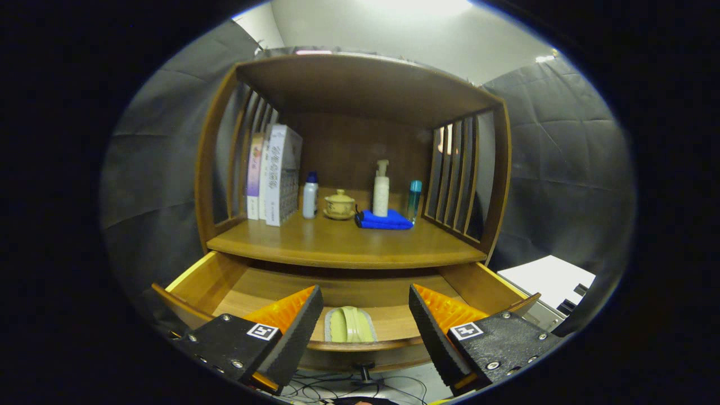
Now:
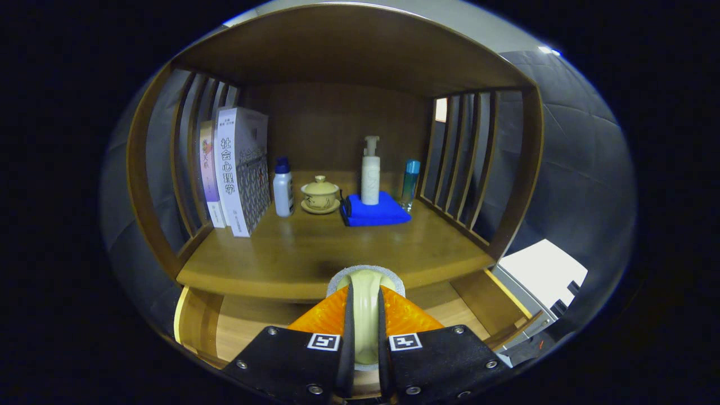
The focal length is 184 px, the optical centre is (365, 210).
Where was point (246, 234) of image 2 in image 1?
[277, 223]
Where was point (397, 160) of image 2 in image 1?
[404, 181]
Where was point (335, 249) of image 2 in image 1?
[347, 240]
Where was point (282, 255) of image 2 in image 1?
[304, 238]
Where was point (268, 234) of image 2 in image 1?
[294, 227]
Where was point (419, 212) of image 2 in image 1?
[422, 225]
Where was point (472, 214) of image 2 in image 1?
[465, 221]
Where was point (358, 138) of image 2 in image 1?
[372, 163]
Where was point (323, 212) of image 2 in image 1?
[340, 218]
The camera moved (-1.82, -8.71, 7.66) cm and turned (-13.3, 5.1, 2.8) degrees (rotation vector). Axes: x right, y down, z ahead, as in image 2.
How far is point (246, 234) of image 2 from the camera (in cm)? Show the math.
In image 1: (277, 223)
Lens distortion: too large to triangulate
Depth by eye: about 27.0 cm
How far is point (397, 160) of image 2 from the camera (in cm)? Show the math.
In image 1: (404, 181)
Lens distortion: too large to triangulate
Depth by eye: about 49.0 cm
